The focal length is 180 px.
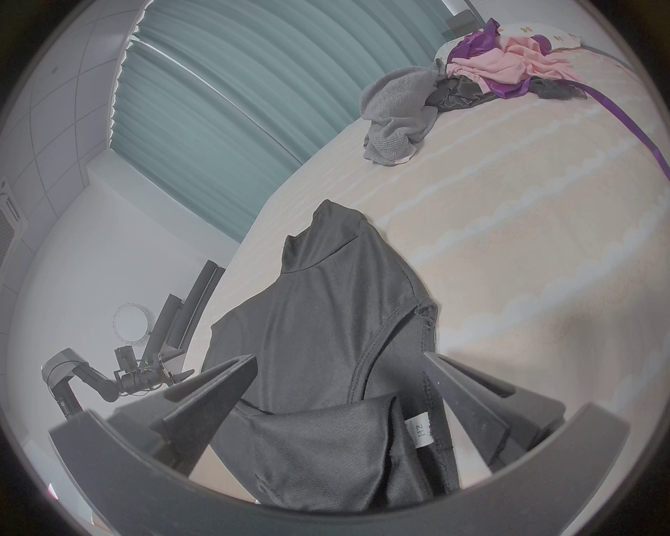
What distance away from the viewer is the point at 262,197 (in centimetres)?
191.2

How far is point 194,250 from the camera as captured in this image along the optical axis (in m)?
2.04

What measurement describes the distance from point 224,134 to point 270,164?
0.55 meters

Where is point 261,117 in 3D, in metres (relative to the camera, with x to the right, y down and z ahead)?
(-0.619, -1.267, 1.190)

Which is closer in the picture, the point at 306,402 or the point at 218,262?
the point at 306,402

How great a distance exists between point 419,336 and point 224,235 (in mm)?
2913

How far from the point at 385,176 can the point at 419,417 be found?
1.011 feet

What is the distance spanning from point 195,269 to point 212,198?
951mm

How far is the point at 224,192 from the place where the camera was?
6.086 ft

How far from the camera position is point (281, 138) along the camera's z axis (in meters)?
1.35

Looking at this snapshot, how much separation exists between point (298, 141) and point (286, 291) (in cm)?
159.4

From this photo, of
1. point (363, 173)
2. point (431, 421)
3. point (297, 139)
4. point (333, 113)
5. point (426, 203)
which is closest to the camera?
point (431, 421)

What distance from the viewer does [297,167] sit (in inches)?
62.34

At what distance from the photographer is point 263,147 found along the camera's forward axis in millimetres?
1427

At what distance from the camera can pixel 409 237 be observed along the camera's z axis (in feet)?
0.57

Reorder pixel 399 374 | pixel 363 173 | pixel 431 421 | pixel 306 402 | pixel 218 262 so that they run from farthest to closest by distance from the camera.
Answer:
pixel 218 262, pixel 363 173, pixel 306 402, pixel 399 374, pixel 431 421

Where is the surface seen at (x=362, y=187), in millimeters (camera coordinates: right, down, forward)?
(49, -143, 306)

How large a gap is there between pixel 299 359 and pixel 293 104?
1689 mm

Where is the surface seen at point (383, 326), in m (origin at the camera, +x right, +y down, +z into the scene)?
(0.039, 0.047, 0.137)

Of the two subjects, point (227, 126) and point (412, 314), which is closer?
point (412, 314)

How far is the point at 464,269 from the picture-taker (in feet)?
0.39

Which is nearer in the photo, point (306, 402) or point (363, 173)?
point (306, 402)

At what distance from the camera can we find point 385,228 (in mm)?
208
